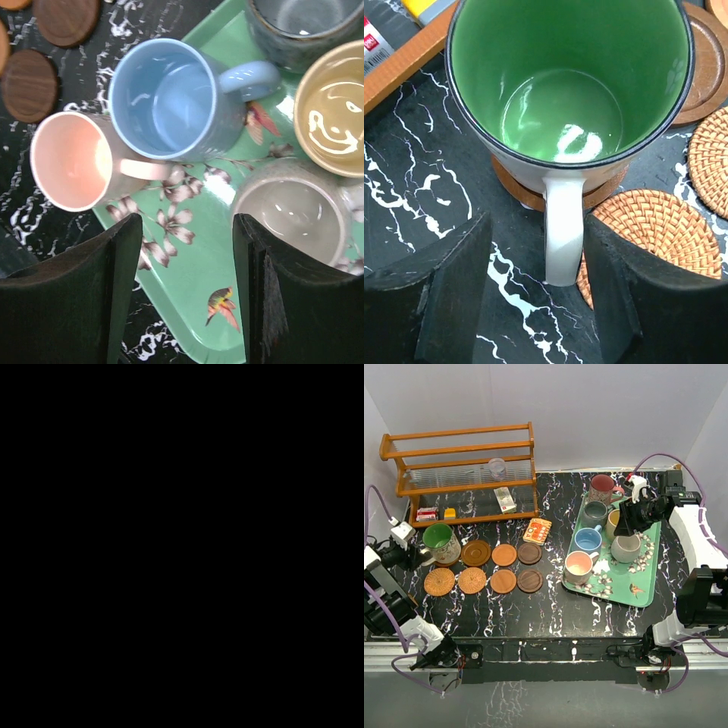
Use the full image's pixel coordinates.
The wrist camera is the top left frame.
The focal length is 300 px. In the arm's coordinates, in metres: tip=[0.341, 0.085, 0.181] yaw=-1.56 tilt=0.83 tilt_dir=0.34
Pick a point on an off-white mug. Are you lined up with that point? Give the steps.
Off-white mug: pixel (293, 216)
Where the gripper would land, going straight down: (244, 185)
Gap right in the picture ~ 0.049 m
Gap up in the picture ~ -0.028 m
Picture right, in the arm's axes = (cos(yaw), sin(yaw)) = (cos(-1.56), sin(-1.56)) = (0.011, -1.000)
Picture up, in the arm's axes = (-sin(yaw), cos(yaw)) = (1.000, 0.011)
Move = gap right * picture right + gap up * picture up = 0.049 * (0.011, -1.000) + (-0.028) * (1.000, 0.011) = (-0.027, -0.049) m
Goal = tip + move = (0.341, 0.085) + (-0.027, -0.049) = (0.314, 0.036) m
Distance to move = sqrt((-0.027)**2 + (-0.049)**2) = 0.056 m
Lined up (within 0.02 m)? 0.056 >= 0.02, so no
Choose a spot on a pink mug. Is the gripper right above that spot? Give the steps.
Pink mug: pixel (74, 159)
Where the gripper would land, going straight down: (244, 185)
Gap right in the picture ~ -0.169 m
Gap up in the picture ~ 0.026 m
Picture right, in the arm's axes = (cos(yaw), sin(yaw)) = (cos(-1.56), sin(-1.56)) = (0.011, -1.000)
Picture up, in the arm's axes = (-sin(yaw), cos(yaw)) = (1.000, 0.011)
Move = gap right * picture right + gap up * picture up = -0.169 * (0.011, -1.000) + 0.026 * (1.000, 0.011) = (0.024, 0.169) m
Goal = tip + move = (0.341, 0.085) + (0.024, 0.169) = (0.365, 0.254) m
Distance to move = sqrt(0.024**2 + 0.169**2) = 0.171 m
Lined up (within 0.02 m)? 0.171 >= 0.02, so no
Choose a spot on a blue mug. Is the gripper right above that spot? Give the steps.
Blue mug: pixel (165, 99)
Where the gripper would land, going straight down: (244, 185)
Gap right in the picture ~ -0.083 m
Gap up in the picture ~ 0.088 m
Picture right, in the arm's axes = (cos(yaw), sin(yaw)) = (cos(-1.56), sin(-1.56)) = (0.011, -1.000)
Picture up, in the arm's axes = (-sin(yaw), cos(yaw)) = (1.000, 0.011)
Move = gap right * picture right + gap up * picture up = -0.083 * (0.011, -1.000) + 0.088 * (1.000, 0.011) = (0.087, 0.084) m
Goal = tip + move = (0.341, 0.085) + (0.087, 0.084) = (0.428, 0.169) m
Distance to move = sqrt(0.087**2 + 0.084**2) = 0.121 m
Lined up (within 0.02 m)? 0.121 >= 0.02, so no
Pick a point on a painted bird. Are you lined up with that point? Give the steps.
Painted bird: pixel (221, 304)
Where the gripper would land, going straight down: (244, 185)
Gap right in the picture ~ -0.024 m
Gap up in the picture ~ -0.135 m
Picture right, in the arm's axes = (cos(yaw), sin(yaw)) = (cos(-1.56), sin(-1.56)) = (0.011, -1.000)
Picture up, in the arm's axes = (-sin(yaw), cos(yaw)) = (1.000, 0.011)
Move = gap right * picture right + gap up * picture up = -0.024 * (0.011, -1.000) + (-0.135) * (1.000, 0.011) = (-0.135, 0.023) m
Goal = tip + move = (0.341, 0.085) + (-0.135, 0.023) = (0.206, 0.108) m
Distance to move = sqrt((-0.135)**2 + 0.023**2) = 0.137 m
Lined up (within 0.02 m)? 0.137 >= 0.02, so no
